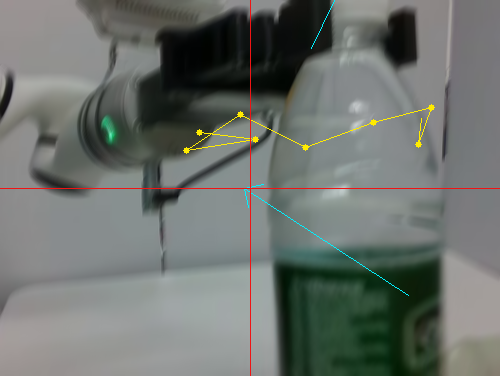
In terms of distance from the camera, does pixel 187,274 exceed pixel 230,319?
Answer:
yes
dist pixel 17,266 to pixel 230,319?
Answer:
The distance of pixel 17,266 from pixel 230,319 is about 12.1 inches.
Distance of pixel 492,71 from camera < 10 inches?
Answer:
no
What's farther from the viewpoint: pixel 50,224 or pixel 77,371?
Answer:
Between pixel 50,224 and pixel 77,371, the one lying at greater depth is pixel 50,224.
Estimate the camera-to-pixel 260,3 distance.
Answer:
The distance from the camera to pixel 260,3 is 28.6 inches.
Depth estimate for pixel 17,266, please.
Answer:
From the viewpoint of this photo, pixel 17,266 is 29.1 inches away.
